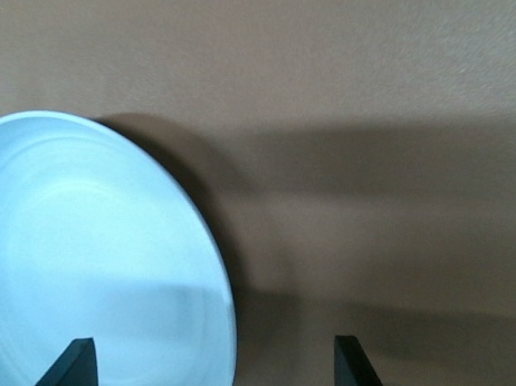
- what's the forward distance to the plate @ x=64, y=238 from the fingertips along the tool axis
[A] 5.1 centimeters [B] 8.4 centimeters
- [B]
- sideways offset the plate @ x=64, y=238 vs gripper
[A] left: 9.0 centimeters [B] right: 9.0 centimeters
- [A]
